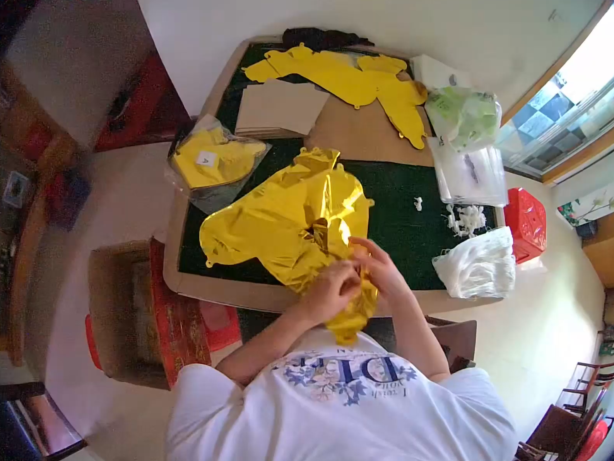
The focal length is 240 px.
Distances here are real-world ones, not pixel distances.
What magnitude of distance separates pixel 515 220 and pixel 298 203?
42.48 inches

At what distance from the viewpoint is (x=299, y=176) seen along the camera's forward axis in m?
0.514

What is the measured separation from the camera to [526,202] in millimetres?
845

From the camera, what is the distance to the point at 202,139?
1.812 feet

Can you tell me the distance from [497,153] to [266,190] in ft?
2.467

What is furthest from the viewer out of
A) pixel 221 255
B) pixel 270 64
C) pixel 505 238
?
pixel 270 64

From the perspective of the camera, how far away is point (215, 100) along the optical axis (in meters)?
0.625

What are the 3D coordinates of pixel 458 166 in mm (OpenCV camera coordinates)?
(440, -187, 572)

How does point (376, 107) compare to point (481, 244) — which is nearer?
point (481, 244)

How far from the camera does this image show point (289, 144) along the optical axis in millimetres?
567

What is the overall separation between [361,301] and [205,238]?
1.089 feet

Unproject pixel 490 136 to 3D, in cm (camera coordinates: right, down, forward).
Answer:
(55.8, -29.0, 52.5)

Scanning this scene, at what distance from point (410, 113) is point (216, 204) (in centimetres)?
61.6

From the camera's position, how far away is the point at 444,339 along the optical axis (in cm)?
77.4

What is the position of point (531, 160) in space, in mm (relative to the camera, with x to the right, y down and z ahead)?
(2323, -729, 1552)

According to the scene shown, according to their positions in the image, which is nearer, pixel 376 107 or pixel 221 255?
pixel 221 255

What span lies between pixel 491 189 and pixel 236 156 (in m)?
0.729

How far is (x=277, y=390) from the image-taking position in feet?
0.771

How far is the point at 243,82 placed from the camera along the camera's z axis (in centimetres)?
62.1

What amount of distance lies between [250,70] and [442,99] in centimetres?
63.8

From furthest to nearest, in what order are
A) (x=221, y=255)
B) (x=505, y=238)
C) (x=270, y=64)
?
1. (x=270, y=64)
2. (x=505, y=238)
3. (x=221, y=255)

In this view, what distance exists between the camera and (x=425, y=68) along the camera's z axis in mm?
662

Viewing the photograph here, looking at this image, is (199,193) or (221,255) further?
(199,193)
